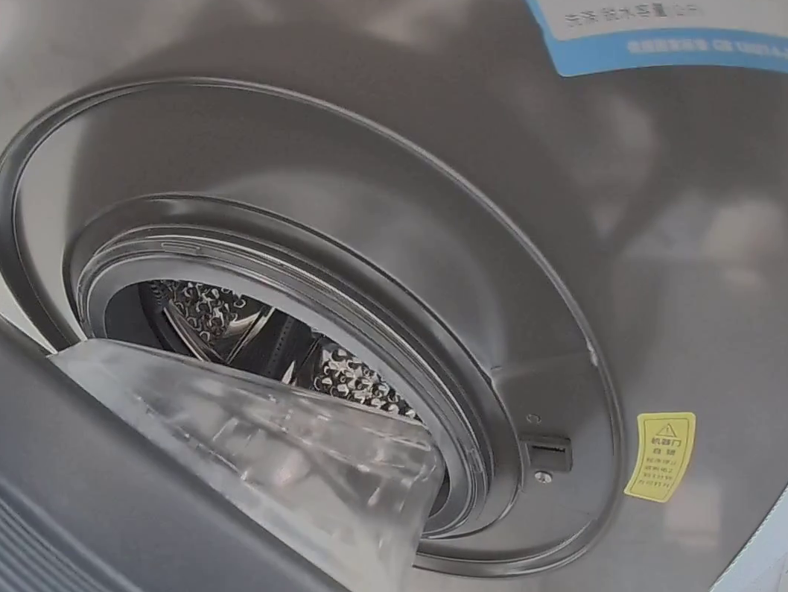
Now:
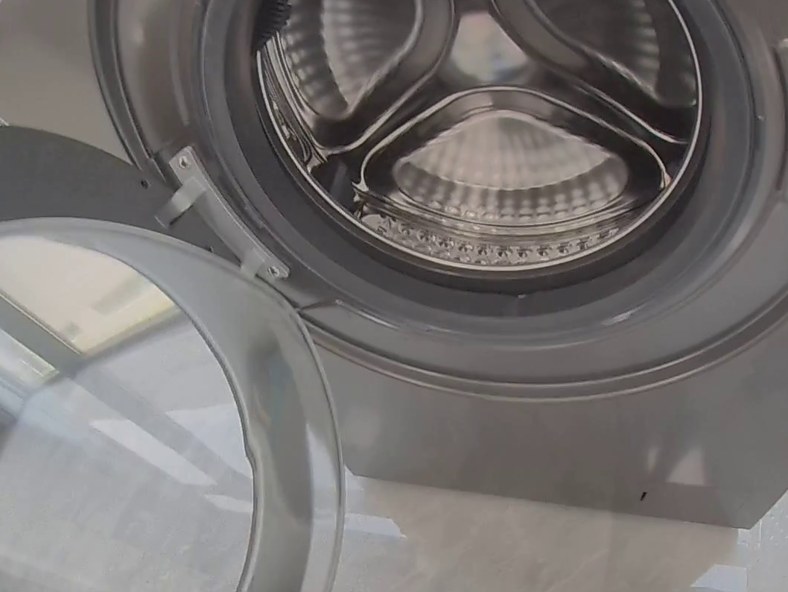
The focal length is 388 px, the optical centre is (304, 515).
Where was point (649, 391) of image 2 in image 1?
[470, 576]
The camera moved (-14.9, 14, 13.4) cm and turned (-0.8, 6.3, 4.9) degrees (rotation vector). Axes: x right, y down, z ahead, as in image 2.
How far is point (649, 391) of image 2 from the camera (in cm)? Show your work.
In image 1: (470, 576)
Lens distortion: too large to triangulate
Depth by eye ≈ 23.6 cm
